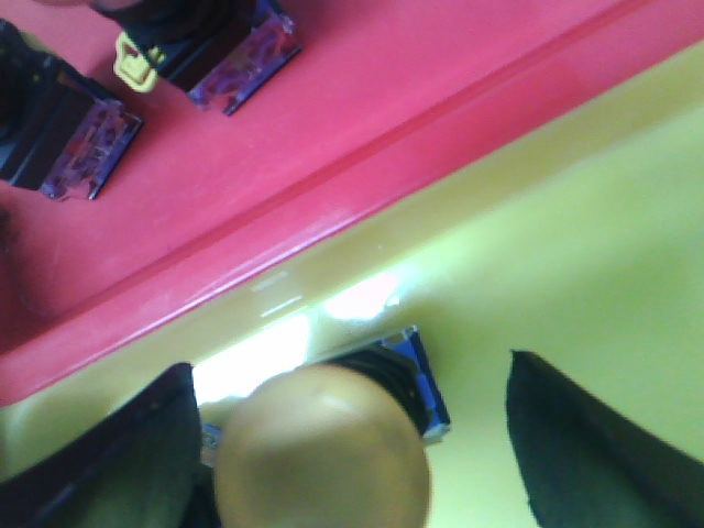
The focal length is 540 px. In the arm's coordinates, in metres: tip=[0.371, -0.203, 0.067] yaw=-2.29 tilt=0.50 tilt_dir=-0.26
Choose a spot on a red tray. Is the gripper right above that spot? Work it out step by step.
Red tray: at (399, 92)
Going straight down, the gripper lands at: (358, 398)
Gap right in the image ≈ 0.005 m
Gap up in the image ≈ 0.085 m
Image right, in the arm's axes = (cos(yaw), sin(yaw)) = (cos(-2.29), sin(-2.29)) = (-0.659, -0.752)
Image up, in the arm's axes = (-sin(yaw), cos(yaw)) = (0.752, -0.659)
Move = gap right × image right + gap up × image up = 0.005 × (-0.659, -0.752) + 0.085 × (0.752, -0.659) = (0.061, -0.060) m
Goal = tip + move = (0.371, -0.203) + (0.061, -0.060) = (0.432, -0.263) m
Length of the move = √(0.061² + (-0.060)²) = 0.086 m
Lined up (within 0.02 m)? 0.086 ≥ 0.02, so no
